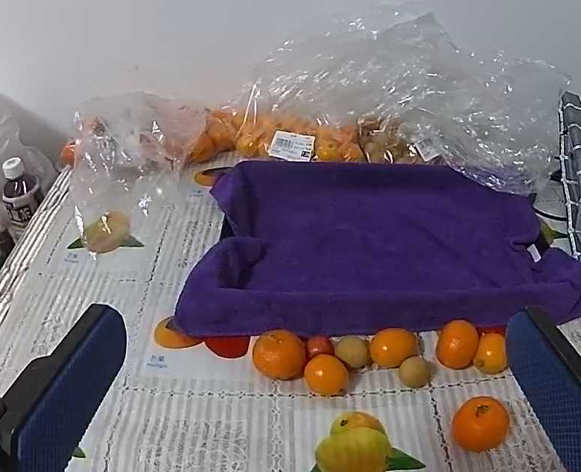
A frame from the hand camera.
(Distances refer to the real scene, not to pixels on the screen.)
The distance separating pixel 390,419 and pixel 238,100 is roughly 457 millimetres.
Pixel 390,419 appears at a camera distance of 324 millimetres.
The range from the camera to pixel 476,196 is 509 millimetres.
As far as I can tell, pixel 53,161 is 734 millimetres from the camera.
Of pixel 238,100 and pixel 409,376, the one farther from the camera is pixel 238,100.
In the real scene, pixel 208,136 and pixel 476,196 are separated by 356 millimetres, point to point.
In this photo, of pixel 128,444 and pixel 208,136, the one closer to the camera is pixel 128,444.
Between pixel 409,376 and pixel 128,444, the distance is 219 millimetres.
